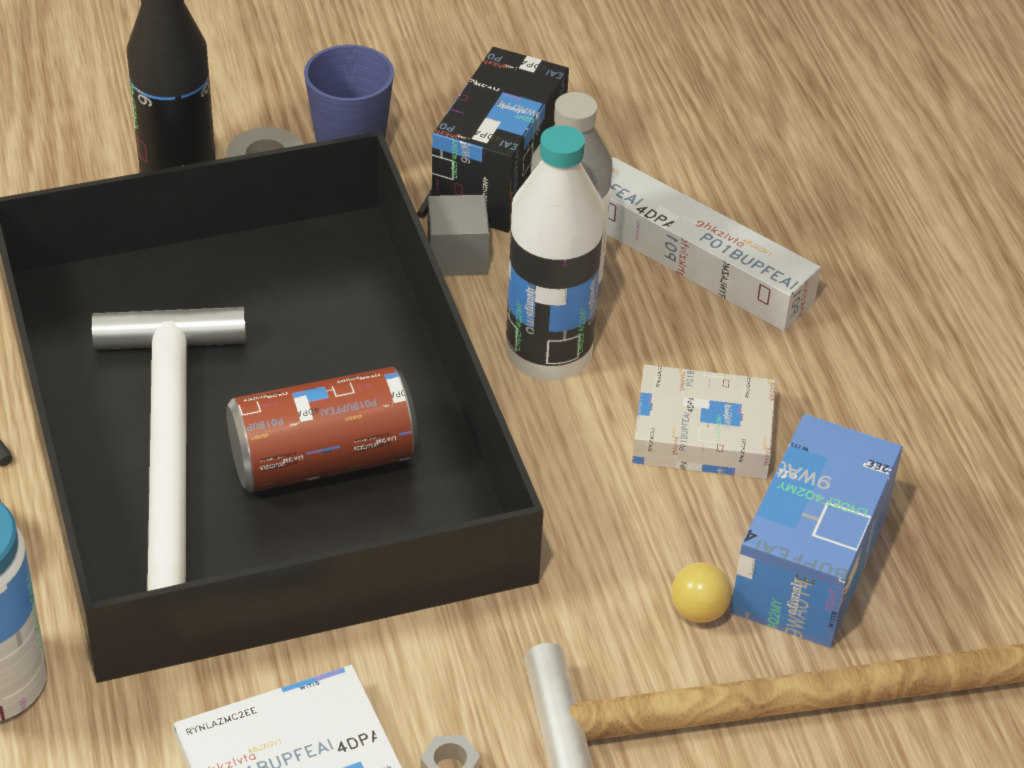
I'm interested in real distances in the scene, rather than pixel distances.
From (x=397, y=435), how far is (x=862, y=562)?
1.072 feet

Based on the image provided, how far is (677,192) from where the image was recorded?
1.76 metres

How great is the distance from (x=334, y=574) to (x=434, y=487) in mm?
149

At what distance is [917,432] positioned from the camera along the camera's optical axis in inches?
64.74

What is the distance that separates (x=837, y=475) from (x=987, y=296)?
0.30 m

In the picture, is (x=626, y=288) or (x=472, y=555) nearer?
(x=472, y=555)

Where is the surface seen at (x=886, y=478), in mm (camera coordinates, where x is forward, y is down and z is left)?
(1514, 63, -249)

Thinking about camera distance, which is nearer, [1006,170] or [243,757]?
[243,757]

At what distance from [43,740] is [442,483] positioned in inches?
13.05

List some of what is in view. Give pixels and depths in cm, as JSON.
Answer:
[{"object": "hammer", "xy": [168, 413], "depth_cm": 159.3}, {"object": "box", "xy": [815, 530], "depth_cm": 148.0}]

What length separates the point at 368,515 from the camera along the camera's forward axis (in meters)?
1.57

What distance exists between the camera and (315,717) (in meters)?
1.43

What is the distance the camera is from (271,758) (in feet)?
4.61

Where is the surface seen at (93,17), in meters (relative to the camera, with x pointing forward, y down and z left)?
(1.953, -0.315, 0.359)

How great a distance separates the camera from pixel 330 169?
174.9 cm

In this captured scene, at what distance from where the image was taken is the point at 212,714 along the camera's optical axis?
4.683 feet

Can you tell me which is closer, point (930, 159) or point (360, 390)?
point (360, 390)

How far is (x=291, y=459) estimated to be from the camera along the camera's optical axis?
1.54 metres
